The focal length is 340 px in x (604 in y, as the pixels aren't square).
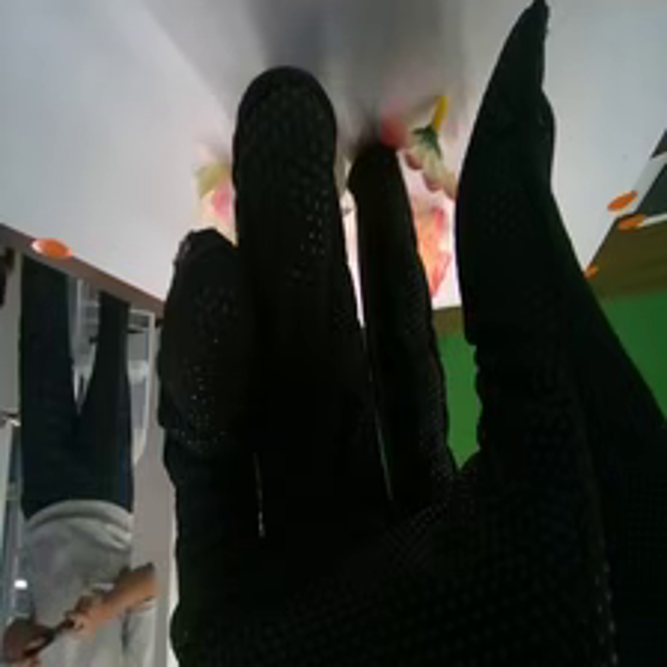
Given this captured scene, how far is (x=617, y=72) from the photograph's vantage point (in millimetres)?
120

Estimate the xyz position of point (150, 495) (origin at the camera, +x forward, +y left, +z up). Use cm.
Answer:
(273.4, 152.5, -75.7)

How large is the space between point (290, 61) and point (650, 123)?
0.150 metres

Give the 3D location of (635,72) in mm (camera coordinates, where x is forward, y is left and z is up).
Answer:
(121, -108, 53)

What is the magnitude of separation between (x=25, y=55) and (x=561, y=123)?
7.66 inches

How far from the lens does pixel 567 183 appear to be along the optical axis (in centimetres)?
16.9

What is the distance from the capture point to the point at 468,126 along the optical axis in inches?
5.38

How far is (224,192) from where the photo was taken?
15.1 cm

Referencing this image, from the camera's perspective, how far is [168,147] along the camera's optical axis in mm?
140

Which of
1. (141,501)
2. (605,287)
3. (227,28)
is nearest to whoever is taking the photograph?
(227,28)

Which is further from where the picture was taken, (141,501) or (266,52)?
(141,501)

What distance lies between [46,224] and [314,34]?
16.2cm

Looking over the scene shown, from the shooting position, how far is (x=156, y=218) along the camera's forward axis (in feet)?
0.582

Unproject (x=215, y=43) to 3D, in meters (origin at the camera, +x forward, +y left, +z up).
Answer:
(0.108, 0.039, 0.052)

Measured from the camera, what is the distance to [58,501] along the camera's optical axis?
1169 millimetres

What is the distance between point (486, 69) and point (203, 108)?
0.339ft

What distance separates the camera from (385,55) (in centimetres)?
11.3

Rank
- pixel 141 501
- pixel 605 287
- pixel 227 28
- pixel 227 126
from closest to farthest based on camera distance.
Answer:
pixel 227 28 < pixel 227 126 < pixel 605 287 < pixel 141 501

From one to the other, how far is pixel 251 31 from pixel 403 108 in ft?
0.190

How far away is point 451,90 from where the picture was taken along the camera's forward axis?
0.124m

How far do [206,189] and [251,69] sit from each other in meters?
0.050

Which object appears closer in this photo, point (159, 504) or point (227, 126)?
point (227, 126)

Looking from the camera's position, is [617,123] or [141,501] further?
[141,501]
